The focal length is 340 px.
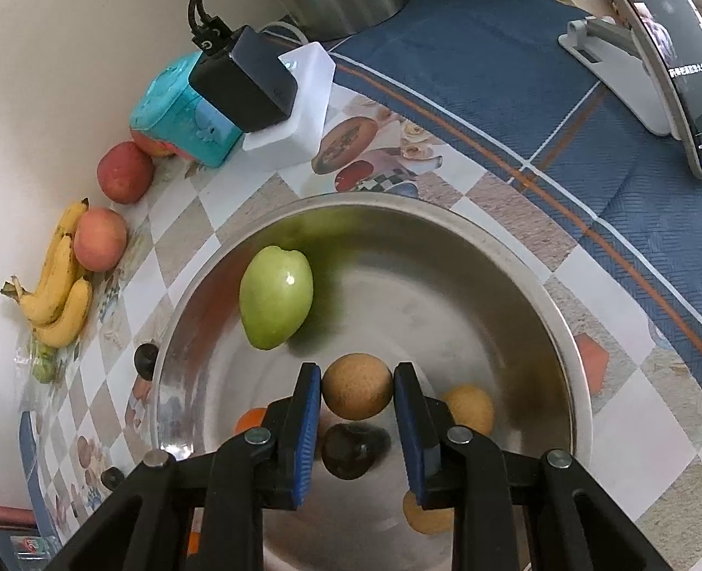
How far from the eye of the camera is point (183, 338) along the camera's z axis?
0.19 metres

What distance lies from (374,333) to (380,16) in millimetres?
294

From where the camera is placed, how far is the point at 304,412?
89mm

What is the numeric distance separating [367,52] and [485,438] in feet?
0.95

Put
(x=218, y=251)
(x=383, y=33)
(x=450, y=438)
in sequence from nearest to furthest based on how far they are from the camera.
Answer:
(x=450, y=438) < (x=218, y=251) < (x=383, y=33)

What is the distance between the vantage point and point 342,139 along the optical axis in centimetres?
21.5

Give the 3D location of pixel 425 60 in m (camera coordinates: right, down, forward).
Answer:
(0.056, -0.169, 0.206)

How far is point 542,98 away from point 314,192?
0.16m

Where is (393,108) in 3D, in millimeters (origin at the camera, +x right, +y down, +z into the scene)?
(29, -120, 203)

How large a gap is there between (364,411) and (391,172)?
0.14m

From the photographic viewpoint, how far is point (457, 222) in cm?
12.8

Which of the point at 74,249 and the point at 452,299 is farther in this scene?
the point at 74,249

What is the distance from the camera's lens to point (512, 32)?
0.18 meters

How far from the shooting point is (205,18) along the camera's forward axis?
0.13 m

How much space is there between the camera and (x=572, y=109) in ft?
0.49

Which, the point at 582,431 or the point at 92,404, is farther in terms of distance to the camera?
the point at 92,404

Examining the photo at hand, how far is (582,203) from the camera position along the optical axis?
135 millimetres

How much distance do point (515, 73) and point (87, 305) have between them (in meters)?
0.49

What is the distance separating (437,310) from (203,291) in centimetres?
13.4

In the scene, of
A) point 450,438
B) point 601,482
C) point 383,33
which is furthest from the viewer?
point 383,33

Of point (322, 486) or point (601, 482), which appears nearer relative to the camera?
point (601, 482)

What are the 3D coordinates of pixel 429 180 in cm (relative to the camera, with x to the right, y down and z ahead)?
(4.3, -5.8, 17.6)

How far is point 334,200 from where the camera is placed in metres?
0.16
